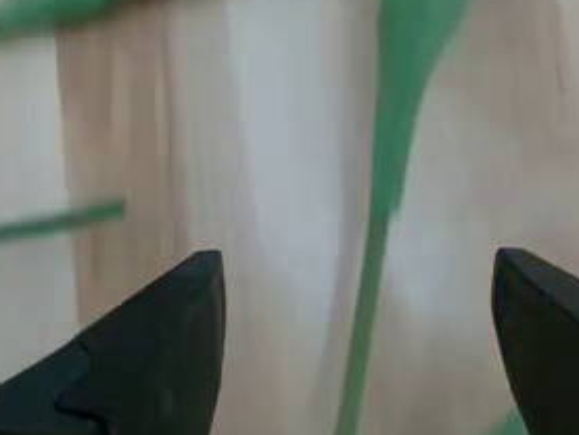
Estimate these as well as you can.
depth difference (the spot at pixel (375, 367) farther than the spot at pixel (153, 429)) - 0.083 meters
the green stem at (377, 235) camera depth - 0.158 meters
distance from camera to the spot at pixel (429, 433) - 0.153 meters
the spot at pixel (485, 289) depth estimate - 0.158 meters
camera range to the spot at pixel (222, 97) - 0.161 meters
